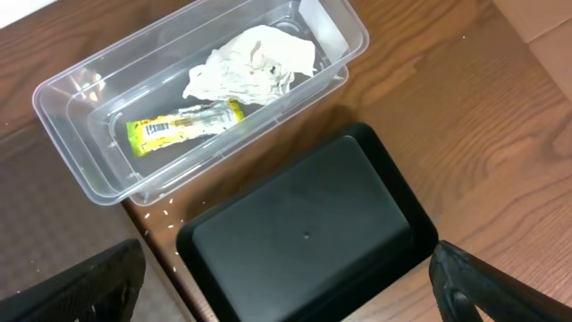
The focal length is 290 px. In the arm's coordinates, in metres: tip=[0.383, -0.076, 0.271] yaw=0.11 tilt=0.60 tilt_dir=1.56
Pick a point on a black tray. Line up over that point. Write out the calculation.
Black tray: pixel (297, 249)
Going straight down, the gripper lands at: (266, 224)
Error right in the image ≈ 0.041 m
Error up in the image ≈ -0.032 m
Image right, in the arm's axes = (cos(yaw), sin(yaw)) = (cos(0.11), sin(0.11)) = (0.994, 0.110)
Image up, in the arm's axes = (-sin(yaw), cos(yaw)) = (-0.110, 0.994)
Move = error right × image right + error up × image up = 0.041 × (0.994, 0.110) + (-0.032) × (-0.110, 0.994) = (0.044, -0.027) m
Target = tip + move = (0.383, -0.076) + (0.044, -0.027) = (0.427, -0.103) m
Length of the move = √(0.044² + (-0.027)²) = 0.052 m
Already lined up (within 0.02 m)? 0.052 ≥ 0.02, so no
